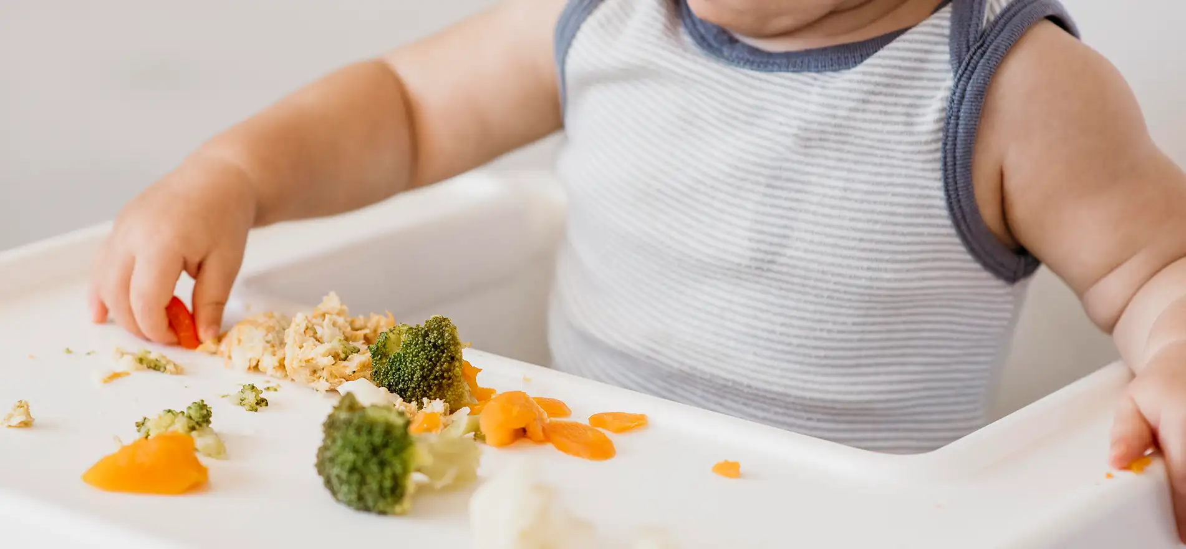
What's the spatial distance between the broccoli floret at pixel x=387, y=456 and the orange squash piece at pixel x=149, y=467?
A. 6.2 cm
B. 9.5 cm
B.
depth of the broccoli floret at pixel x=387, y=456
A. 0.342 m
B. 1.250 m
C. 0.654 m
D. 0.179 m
C.
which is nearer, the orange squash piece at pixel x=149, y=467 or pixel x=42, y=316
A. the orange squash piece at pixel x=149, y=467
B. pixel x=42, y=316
A.
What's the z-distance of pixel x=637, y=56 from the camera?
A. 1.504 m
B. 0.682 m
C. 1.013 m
C.
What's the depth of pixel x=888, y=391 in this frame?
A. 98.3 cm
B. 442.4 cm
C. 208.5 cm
A.
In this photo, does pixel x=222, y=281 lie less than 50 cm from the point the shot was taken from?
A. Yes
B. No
B.
